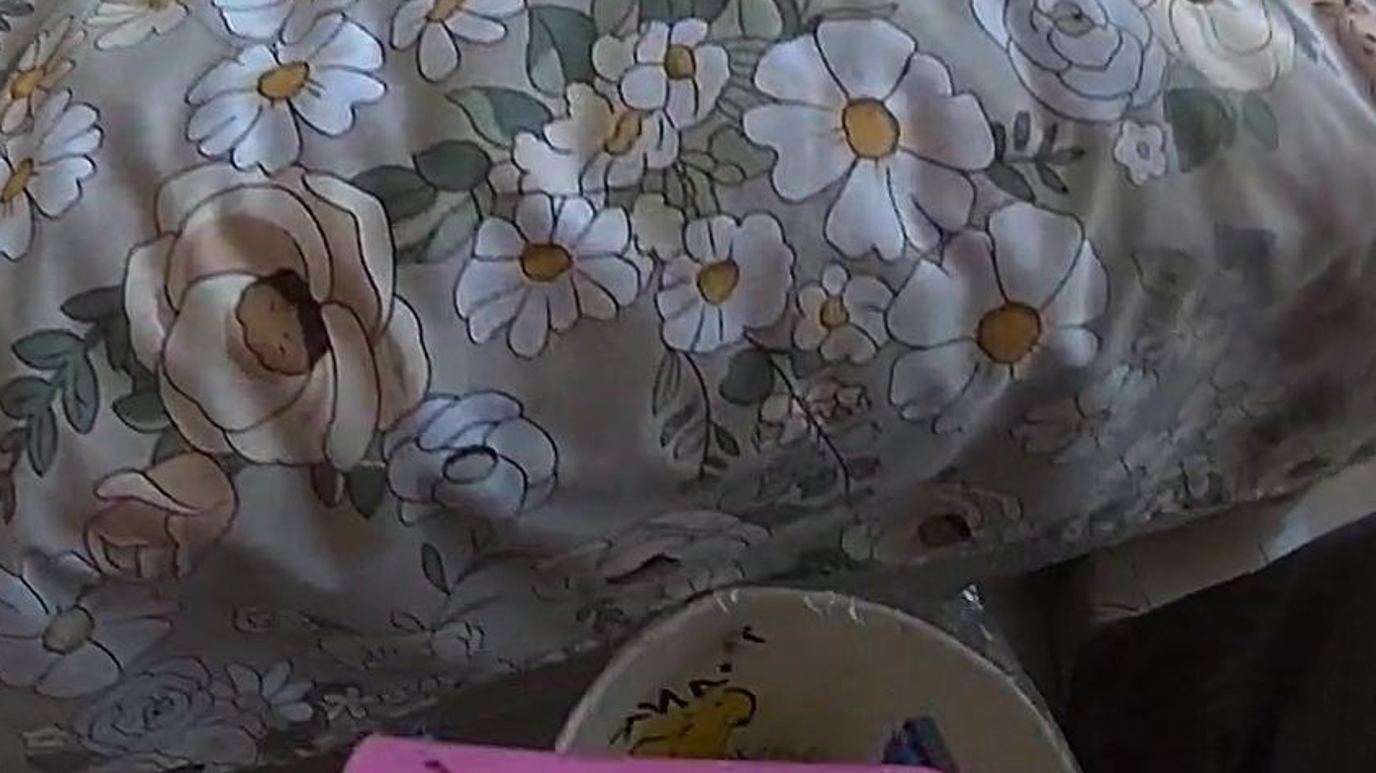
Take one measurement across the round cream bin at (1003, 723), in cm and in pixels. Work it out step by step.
Physical size ~ 21.4 cm
Opposite edges: (617, 653), (1071, 759)
Apparent size = sqrt((1071 - 617)**2 + (759 - 653)**2) = 466 px
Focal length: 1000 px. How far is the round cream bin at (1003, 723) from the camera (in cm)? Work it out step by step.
Depth = focal length * physical size / apparent size = 1000 * 21.4 / 466 = 45.9 cm
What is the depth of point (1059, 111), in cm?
28.3
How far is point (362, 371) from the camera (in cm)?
26.8
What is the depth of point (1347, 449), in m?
0.46
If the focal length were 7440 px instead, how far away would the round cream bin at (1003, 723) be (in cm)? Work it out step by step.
Depth = focal length * physical size / apparent size = 7440 * 21.4 / 466 = 341.7 cm
